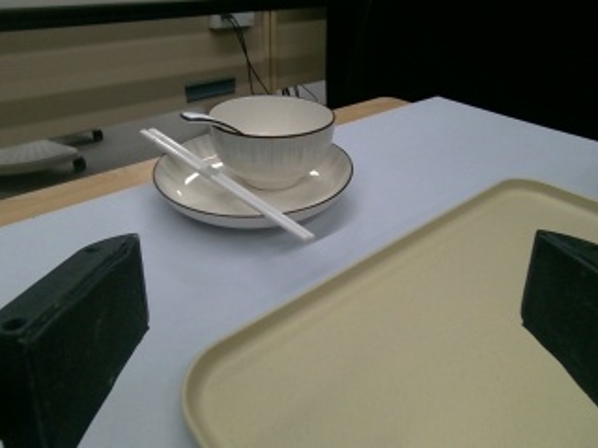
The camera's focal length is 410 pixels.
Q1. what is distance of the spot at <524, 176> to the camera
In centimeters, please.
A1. 42.8 cm.

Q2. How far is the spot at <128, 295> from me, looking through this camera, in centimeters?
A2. 8.2 cm.

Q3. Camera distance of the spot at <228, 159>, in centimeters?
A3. 34.0 cm.

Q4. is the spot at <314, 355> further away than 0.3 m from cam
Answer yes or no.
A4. No.

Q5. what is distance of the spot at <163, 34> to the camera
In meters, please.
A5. 1.273 m.

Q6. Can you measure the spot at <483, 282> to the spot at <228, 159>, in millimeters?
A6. 217 mm.

